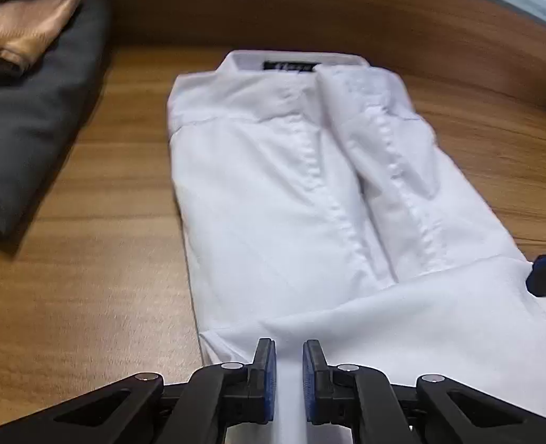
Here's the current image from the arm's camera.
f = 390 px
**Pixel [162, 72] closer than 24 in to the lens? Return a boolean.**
true

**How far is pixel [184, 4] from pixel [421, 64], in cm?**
~30.2 cm

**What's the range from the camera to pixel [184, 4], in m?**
~0.377 m

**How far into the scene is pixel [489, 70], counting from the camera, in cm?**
~46.8 cm

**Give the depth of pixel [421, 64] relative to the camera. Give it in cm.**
~46.1 cm

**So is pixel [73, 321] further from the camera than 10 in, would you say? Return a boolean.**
false

